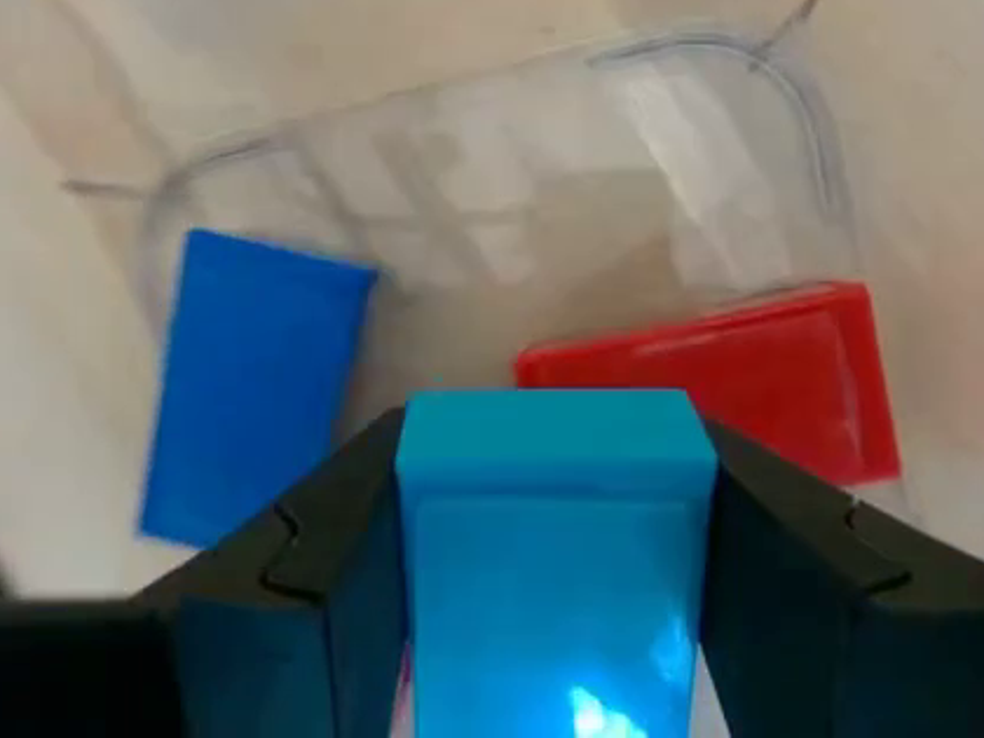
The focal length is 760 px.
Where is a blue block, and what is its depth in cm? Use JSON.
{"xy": [270, 315], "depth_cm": 14.6}
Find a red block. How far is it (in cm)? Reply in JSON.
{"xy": [774, 361], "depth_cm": 13.1}
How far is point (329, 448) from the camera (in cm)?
14.8
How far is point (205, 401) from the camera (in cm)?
14.8
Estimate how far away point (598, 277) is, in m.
0.153
